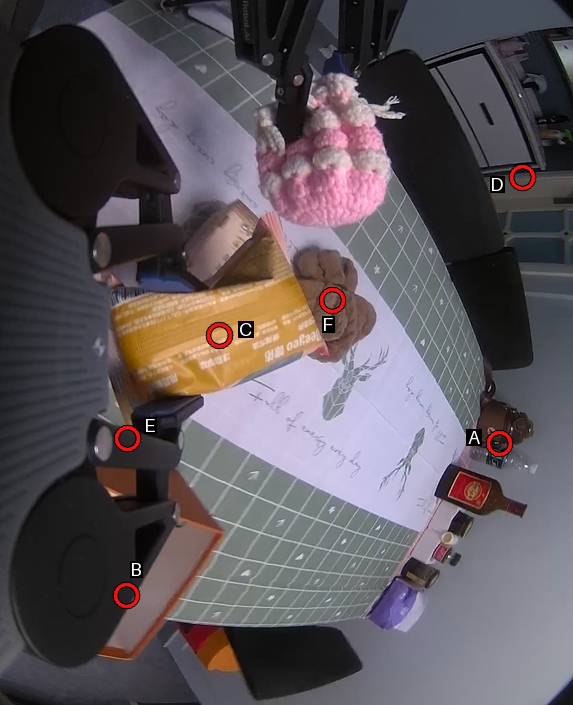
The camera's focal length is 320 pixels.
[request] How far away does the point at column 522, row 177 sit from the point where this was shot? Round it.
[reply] 125 cm
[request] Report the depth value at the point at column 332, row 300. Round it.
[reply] 36 cm
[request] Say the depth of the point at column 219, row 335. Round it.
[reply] 13 cm
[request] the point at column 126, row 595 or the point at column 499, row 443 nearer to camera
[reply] The point at column 126, row 595
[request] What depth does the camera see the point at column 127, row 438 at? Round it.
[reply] 7 cm
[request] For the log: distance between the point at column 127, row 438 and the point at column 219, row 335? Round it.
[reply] 7 cm
